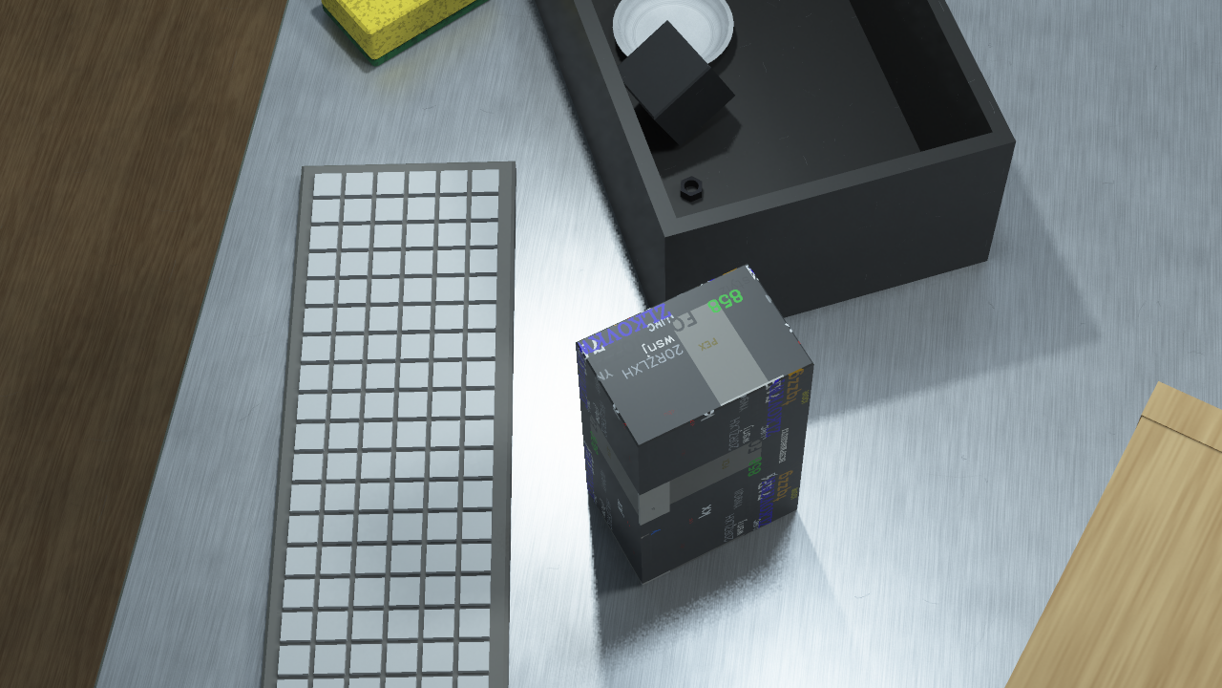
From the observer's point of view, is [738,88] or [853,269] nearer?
[853,269]

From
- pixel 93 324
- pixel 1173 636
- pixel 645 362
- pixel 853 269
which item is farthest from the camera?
pixel 93 324

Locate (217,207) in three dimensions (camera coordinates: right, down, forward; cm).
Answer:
(-41.0, -14.2, 217.6)

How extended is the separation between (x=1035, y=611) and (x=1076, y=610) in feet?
1.286

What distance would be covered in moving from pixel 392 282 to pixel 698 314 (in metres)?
0.254

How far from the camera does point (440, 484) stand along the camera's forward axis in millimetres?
1152

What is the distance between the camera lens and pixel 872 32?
130.5cm

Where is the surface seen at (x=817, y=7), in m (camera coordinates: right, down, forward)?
(0.132, -0.215, 1.333)

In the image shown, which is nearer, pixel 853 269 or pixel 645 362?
pixel 645 362

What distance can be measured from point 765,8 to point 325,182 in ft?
0.999

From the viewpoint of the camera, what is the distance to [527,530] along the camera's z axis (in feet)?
3.790

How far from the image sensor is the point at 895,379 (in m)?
1.197

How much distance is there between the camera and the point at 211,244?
215.3cm

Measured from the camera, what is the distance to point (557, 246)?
49.20 inches

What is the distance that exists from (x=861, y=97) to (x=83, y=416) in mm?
1039

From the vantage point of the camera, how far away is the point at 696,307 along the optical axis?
3.395 feet

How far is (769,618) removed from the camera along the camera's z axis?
44.30 inches
